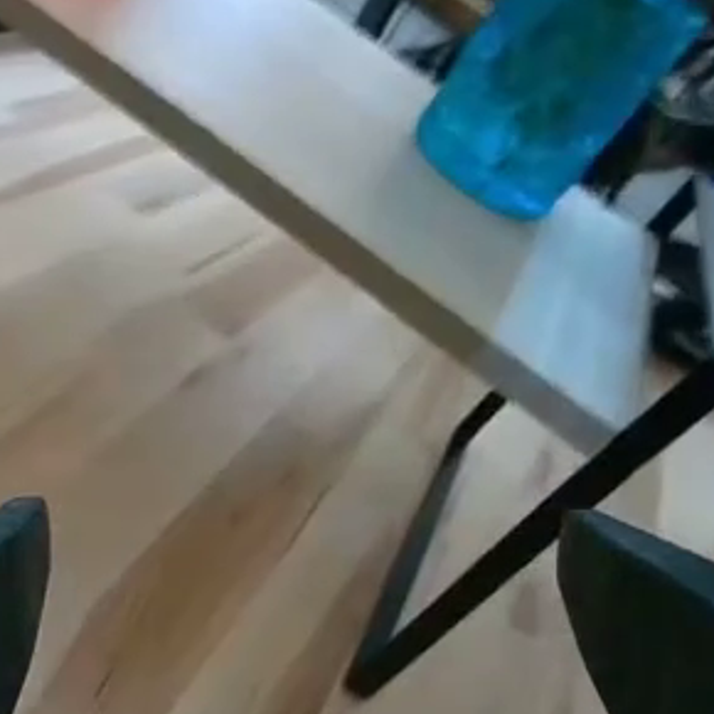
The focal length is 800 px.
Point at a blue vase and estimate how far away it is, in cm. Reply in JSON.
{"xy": [587, 33], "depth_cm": 26.3}
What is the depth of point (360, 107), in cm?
30.9
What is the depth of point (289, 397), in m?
0.395
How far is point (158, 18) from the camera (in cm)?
27.8
